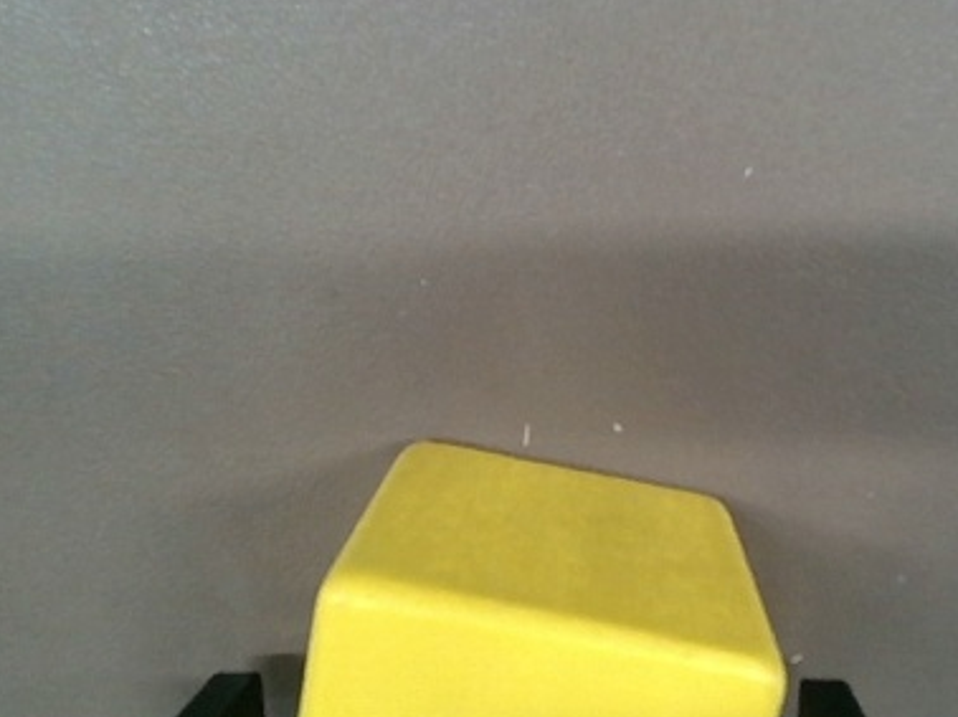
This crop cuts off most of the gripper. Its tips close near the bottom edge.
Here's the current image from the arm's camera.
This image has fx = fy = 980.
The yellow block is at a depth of 10.1 cm.
